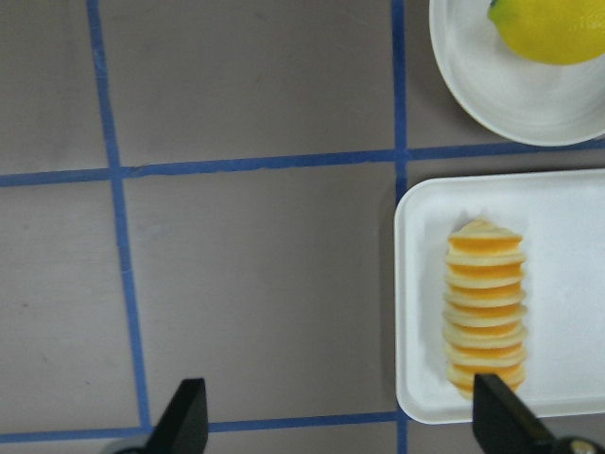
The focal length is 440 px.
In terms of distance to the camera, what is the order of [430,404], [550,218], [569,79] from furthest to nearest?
[430,404], [550,218], [569,79]

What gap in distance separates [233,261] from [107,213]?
0.114 m

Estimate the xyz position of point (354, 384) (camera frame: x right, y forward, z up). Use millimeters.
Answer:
(45, 404, -145)

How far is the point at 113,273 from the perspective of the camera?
38.2 centimetres

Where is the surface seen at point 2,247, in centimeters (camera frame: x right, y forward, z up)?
(-26.0, 37.7, -1.7)

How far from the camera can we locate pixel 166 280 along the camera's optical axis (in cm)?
38.4

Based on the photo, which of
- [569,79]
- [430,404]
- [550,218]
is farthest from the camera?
[430,404]

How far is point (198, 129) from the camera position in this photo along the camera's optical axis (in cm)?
36.1

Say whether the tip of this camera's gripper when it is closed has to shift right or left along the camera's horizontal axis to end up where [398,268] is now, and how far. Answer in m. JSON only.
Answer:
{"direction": "right", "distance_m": 0.069}

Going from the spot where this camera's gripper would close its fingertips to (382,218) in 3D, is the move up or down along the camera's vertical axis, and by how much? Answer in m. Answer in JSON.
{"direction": "up", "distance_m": 0.065}

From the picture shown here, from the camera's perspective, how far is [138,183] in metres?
0.368

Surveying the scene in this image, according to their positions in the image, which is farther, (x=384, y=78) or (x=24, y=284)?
(x=24, y=284)

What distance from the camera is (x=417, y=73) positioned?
1.163 ft

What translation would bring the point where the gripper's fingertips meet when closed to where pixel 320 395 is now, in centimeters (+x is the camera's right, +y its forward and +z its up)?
(0.3, 24.5, -9.8)

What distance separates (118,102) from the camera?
35.6cm

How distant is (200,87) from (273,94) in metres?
0.059

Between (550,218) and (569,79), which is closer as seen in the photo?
(569,79)

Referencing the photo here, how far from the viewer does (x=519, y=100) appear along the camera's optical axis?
0.355 metres

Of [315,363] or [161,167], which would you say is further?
[315,363]

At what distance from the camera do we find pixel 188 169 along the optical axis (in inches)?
14.45

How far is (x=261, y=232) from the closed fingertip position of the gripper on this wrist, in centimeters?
22.9

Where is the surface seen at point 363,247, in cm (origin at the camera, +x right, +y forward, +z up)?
(5.1, 38.0, -1.8)

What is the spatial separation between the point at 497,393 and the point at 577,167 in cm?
31.2

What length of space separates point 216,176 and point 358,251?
0.137 metres

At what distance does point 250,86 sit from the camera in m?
0.355

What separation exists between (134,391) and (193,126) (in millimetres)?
245

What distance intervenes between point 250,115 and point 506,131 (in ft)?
0.658
